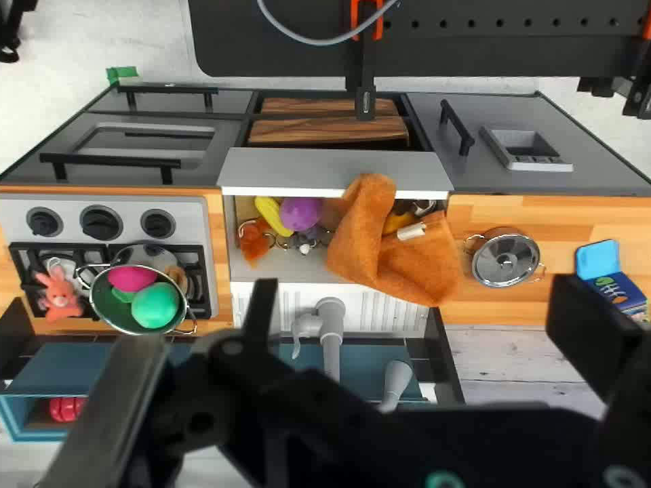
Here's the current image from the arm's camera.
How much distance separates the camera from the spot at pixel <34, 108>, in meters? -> 1.260 meters
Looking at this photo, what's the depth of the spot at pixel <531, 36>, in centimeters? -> 48.4 centimeters
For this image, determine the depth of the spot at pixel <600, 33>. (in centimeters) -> 47.5 centimeters
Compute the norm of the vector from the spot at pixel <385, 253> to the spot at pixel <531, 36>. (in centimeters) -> 38.2 centimeters
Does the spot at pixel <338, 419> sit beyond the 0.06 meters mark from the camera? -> yes
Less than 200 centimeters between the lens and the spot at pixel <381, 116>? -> yes
